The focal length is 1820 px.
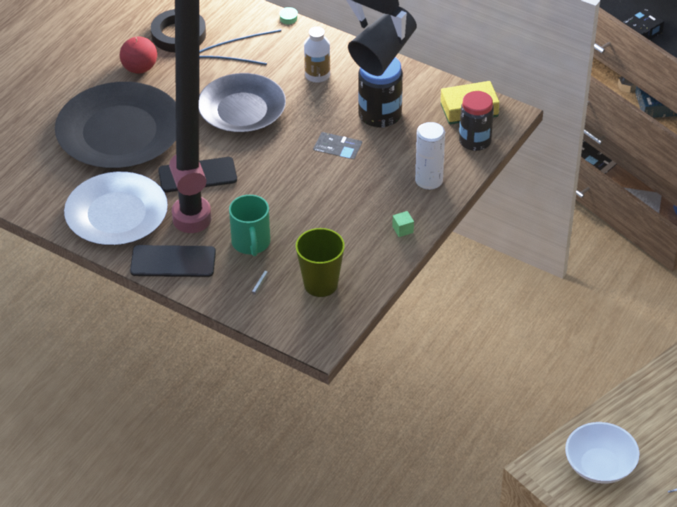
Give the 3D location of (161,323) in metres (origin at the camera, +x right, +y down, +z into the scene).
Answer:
(-0.403, 0.160, 4.151)

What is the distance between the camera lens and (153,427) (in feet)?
12.946

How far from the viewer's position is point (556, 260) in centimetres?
421.0

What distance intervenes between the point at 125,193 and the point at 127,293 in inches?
29.84

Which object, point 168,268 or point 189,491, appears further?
point 189,491

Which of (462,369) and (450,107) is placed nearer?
(450,107)

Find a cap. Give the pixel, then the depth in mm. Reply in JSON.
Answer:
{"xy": [288, 15], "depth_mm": 3840}

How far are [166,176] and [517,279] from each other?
1.059 metres

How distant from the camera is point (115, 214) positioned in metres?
3.453

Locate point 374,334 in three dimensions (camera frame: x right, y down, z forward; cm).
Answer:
(8.1, 18.5, 412.3)

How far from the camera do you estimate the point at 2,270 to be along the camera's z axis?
427.0 cm

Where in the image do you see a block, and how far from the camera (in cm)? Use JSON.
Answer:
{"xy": [403, 224], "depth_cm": 339.3}

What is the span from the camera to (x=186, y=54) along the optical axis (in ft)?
10.260

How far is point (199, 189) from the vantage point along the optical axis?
10.993 feet

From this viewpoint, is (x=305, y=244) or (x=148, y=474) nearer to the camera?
(x=305, y=244)

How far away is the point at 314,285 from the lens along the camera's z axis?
10.766ft

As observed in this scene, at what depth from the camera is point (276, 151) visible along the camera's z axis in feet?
11.728

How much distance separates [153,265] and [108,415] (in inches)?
28.20

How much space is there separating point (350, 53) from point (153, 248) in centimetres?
51.9
